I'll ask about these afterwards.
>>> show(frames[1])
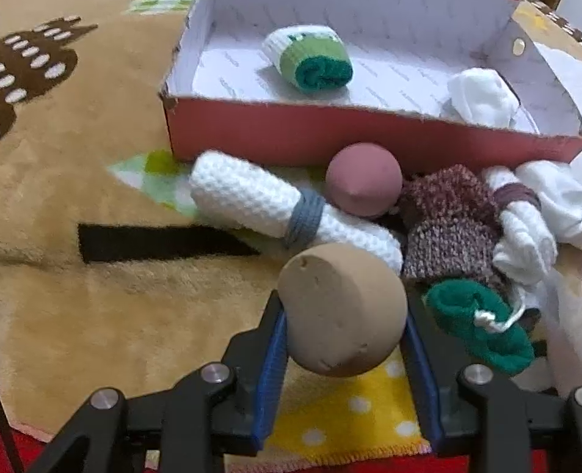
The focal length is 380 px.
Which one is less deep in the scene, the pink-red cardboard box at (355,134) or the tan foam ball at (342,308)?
The tan foam ball

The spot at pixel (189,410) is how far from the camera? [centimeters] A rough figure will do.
Around 7 cm

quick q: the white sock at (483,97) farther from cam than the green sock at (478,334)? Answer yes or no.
Yes

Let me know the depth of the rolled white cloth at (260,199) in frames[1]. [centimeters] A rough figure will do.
Around 16 cm

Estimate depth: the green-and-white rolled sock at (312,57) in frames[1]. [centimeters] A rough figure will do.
Around 21 cm

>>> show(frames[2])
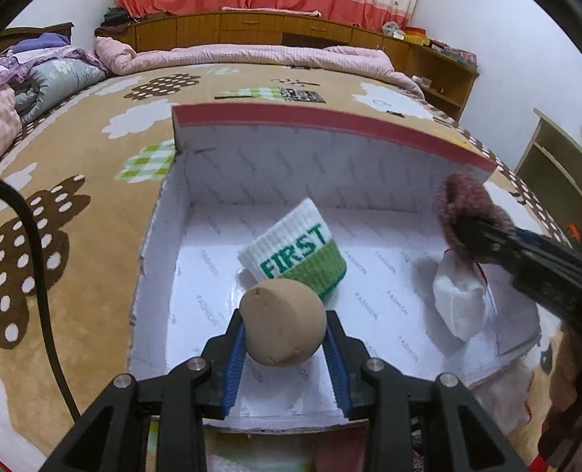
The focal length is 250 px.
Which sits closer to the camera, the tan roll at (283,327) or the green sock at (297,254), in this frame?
The tan roll

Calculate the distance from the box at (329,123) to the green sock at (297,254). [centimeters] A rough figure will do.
Around 9 cm

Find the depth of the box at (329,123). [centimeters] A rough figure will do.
Around 15 cm

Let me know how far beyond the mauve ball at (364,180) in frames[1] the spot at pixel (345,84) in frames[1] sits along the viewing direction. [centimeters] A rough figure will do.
Around 8 cm

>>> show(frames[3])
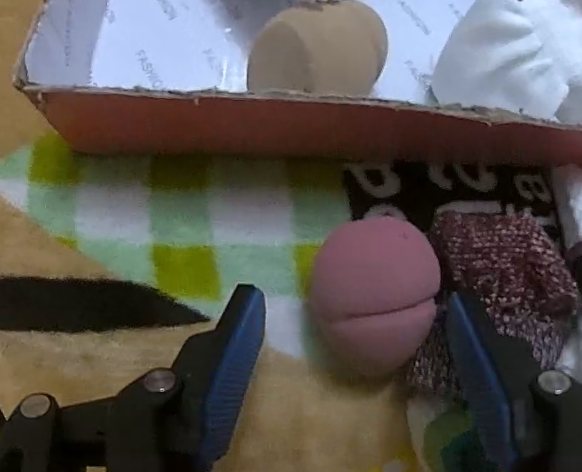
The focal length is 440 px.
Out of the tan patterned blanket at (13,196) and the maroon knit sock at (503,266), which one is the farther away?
The tan patterned blanket

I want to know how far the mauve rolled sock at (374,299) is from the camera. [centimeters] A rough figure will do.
Around 12 cm

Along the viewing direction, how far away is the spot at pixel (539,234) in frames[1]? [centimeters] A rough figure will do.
Around 13 cm

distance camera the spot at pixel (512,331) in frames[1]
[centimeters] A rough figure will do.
Around 13 cm

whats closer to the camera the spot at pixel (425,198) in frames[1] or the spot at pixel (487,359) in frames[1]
The spot at pixel (487,359) in frames[1]

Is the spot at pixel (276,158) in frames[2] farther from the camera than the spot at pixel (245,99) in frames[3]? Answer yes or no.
Yes

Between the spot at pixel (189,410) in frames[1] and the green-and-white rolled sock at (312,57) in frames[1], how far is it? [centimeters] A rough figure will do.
Around 21 cm

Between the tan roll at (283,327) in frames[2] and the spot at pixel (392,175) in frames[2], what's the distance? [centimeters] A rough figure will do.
Around 16 cm

